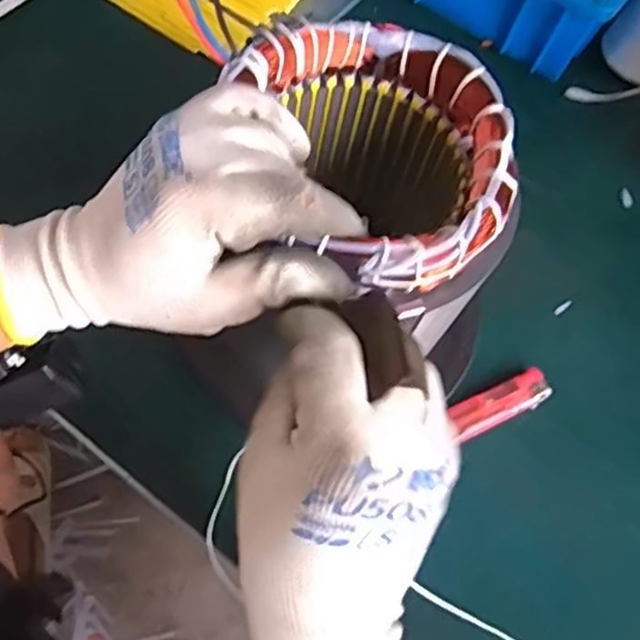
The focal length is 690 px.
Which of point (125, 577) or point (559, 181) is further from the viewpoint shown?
point (125, 577)

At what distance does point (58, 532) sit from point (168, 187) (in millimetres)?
1003

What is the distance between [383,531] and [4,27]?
0.495 m

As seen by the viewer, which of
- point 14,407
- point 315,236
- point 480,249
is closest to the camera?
point 315,236

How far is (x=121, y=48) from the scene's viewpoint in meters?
0.541

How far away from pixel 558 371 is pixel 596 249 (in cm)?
10.0

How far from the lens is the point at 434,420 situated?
258mm

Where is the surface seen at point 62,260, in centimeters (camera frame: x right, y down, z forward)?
(-10.6, -2.5, 27.0)

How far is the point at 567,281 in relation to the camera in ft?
1.611

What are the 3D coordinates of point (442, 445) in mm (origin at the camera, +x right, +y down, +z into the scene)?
(43, 44, 257)

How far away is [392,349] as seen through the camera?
0.241 metres

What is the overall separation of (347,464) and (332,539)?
0.027 meters

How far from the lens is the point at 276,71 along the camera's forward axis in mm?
320

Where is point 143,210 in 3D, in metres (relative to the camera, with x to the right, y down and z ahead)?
(-0.066, -0.041, 0.247)

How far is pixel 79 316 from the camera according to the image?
293 mm

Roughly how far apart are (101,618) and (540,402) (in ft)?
2.833

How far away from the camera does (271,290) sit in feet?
0.870

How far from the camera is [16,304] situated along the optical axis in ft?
0.900

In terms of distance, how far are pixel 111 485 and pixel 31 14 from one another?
80.3 centimetres

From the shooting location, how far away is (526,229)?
507 millimetres

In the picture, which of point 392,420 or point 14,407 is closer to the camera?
point 392,420

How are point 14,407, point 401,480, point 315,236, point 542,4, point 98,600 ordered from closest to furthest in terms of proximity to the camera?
point 401,480 → point 315,236 → point 14,407 → point 542,4 → point 98,600

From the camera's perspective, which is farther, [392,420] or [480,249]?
[480,249]
